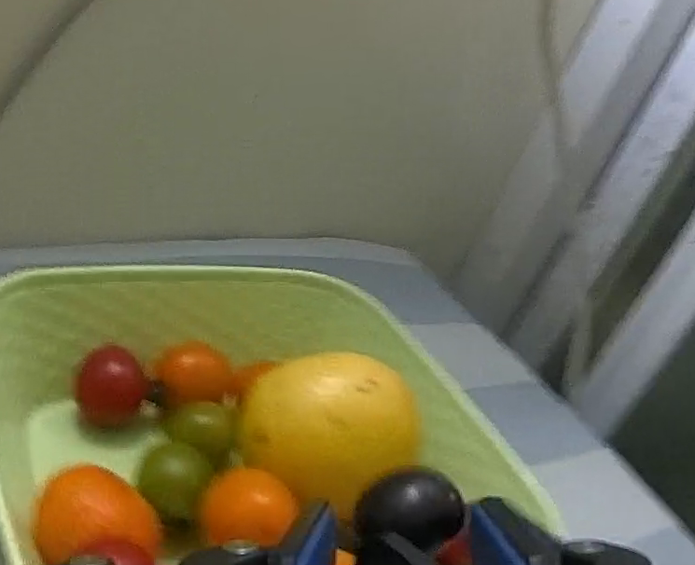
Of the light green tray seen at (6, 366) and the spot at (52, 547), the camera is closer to the spot at (52, 547).
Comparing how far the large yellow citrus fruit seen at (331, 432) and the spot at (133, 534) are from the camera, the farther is the large yellow citrus fruit seen at (331, 432).
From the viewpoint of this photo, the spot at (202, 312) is 28.8 cm away.
